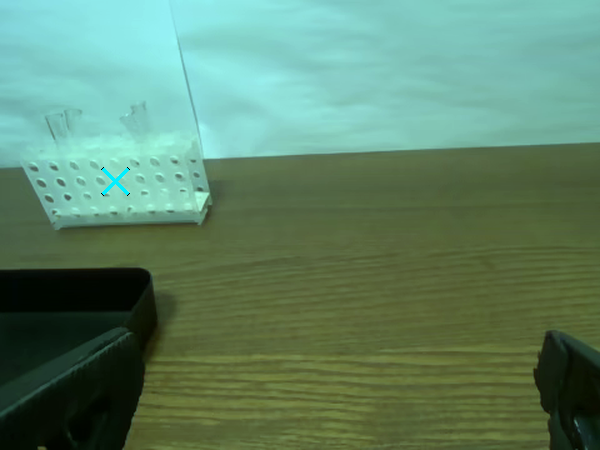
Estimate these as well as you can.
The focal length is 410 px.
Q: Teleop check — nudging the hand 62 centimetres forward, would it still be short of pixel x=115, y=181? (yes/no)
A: No.
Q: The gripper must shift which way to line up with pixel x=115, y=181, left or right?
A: Left.
